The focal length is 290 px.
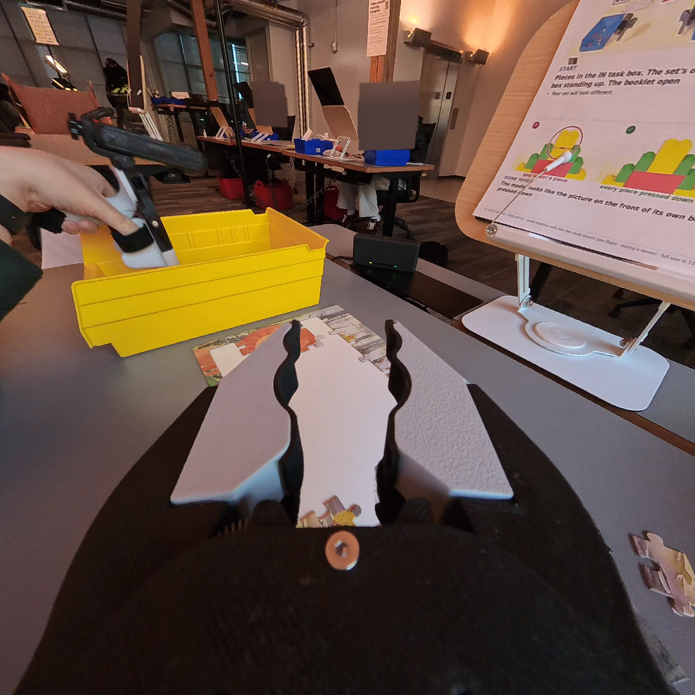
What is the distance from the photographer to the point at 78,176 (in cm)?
30.3

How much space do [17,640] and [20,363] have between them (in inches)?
11.29

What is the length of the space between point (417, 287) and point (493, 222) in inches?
7.91

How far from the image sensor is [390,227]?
2.499 metres

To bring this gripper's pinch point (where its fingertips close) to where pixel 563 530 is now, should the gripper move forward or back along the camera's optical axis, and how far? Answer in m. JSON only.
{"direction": "back", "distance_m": 0.097}

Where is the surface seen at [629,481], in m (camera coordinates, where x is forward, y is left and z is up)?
(0.244, -0.236, -0.113)

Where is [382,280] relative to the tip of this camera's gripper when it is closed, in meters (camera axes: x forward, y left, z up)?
(0.389, -0.067, 0.111)

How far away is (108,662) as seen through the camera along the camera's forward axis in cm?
3.9

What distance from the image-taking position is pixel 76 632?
45 mm

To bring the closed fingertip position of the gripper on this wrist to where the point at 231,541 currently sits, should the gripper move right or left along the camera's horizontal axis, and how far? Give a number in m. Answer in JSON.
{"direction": "left", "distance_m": 0.019}

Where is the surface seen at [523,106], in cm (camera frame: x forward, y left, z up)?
(32.7, -19.7, 27.0)

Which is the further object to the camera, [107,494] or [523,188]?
[523,188]

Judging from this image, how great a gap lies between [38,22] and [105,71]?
764 millimetres

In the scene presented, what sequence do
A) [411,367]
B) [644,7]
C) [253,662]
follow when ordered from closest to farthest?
[253,662], [411,367], [644,7]

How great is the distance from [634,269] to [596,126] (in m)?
0.148

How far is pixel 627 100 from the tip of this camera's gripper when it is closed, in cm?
34.8

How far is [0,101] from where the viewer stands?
3705 millimetres

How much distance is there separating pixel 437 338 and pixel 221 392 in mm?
353

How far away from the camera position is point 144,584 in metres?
0.049

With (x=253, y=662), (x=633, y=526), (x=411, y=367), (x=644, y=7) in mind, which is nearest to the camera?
(x=253, y=662)

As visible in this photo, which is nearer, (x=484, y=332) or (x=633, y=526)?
(x=633, y=526)

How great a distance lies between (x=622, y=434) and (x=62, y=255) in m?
1.806

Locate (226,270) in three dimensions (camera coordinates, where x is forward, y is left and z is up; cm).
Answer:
(34.3, 14.2, 9.0)

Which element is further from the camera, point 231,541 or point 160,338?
point 160,338

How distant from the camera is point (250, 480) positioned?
0.065 meters

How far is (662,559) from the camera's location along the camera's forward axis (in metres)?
0.199

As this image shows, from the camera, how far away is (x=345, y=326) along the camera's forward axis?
41.2cm
